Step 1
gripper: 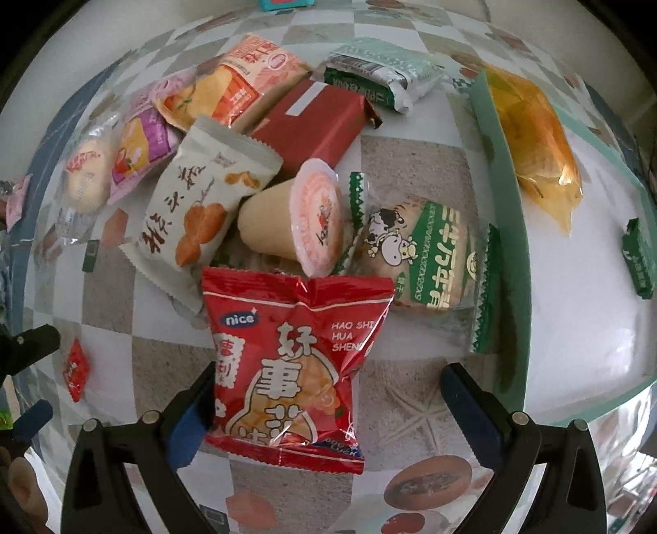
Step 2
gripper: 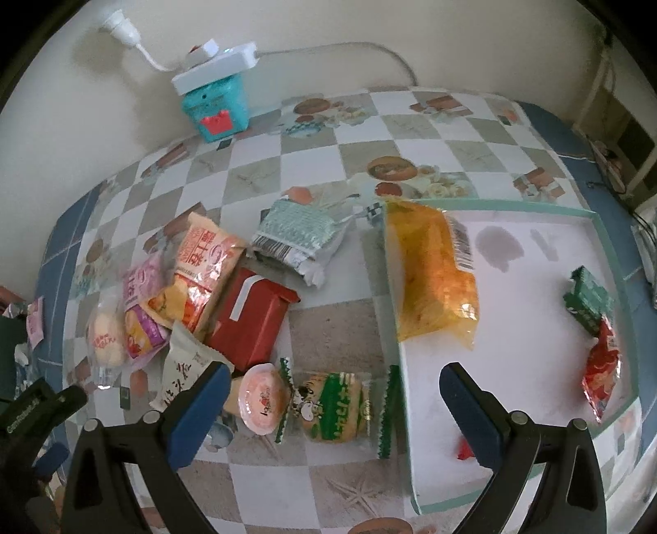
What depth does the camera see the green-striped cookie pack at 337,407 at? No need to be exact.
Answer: Its depth is about 6 inches.
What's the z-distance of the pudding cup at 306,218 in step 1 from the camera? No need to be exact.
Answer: Looks like 3 inches.
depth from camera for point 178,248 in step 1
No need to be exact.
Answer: The camera is 4 inches from point 178,248 in step 1.
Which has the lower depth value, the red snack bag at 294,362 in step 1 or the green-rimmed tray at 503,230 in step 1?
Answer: It's the red snack bag.
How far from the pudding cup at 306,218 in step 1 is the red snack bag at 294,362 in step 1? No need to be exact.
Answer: roughly 2 inches
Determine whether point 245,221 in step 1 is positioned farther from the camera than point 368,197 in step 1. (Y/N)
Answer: N
